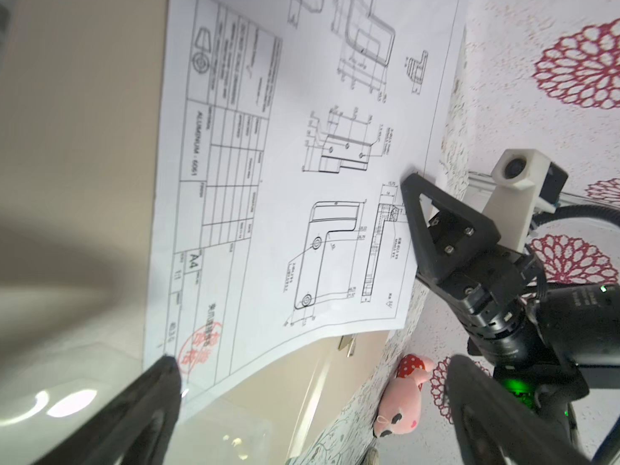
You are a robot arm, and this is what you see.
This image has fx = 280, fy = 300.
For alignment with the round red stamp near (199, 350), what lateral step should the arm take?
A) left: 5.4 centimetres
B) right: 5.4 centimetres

A

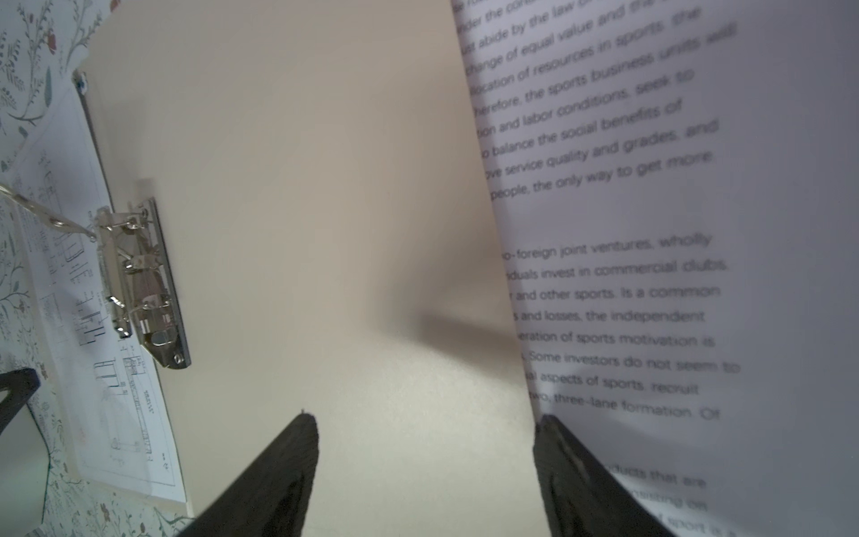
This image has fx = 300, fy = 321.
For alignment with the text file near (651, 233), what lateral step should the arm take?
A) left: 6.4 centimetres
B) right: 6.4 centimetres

B

